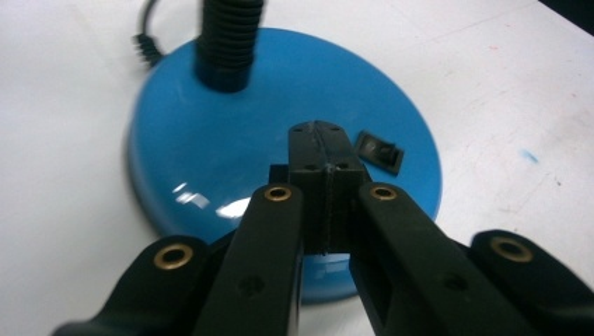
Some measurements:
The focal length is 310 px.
Input: How far is the point at x=198, y=189 from me, looking through this camera?
Output: roughly 101mm
Input: I'd like the distance from the camera to the point at x=93, y=35.
Output: roughly 157mm
Input: From the camera's point of view, is the point at x=194, y=311 or the small black rocker switch at x=380, y=150 farther away?
Output: the small black rocker switch at x=380, y=150
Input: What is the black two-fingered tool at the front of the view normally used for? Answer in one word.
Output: Grasping
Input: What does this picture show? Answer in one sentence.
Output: A black robotic gripper is held over a round blue base with a black ribbed neck and a black switch, resting on a scuffed white surface.
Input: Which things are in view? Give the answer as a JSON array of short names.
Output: ["black gripper", "round blue base", "black ribbed neck", "black switch", "black cord", "white surface"]
